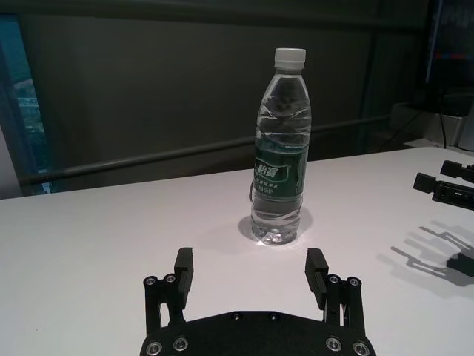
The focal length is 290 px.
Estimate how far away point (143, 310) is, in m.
0.271
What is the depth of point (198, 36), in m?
0.890
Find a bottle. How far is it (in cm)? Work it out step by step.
Pixel: (284, 120)
Edges: (272, 244), (291, 49)
Size in pixels = sqrt((291 - 272)^2 + (244 - 49)^2) = 196 px
Physical size ≈ 22.5 cm
Distance from the camera = focal length * physical size / size in pixels = 290 * 22.5 / 196 = 33.3 cm
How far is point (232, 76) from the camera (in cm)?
99.0
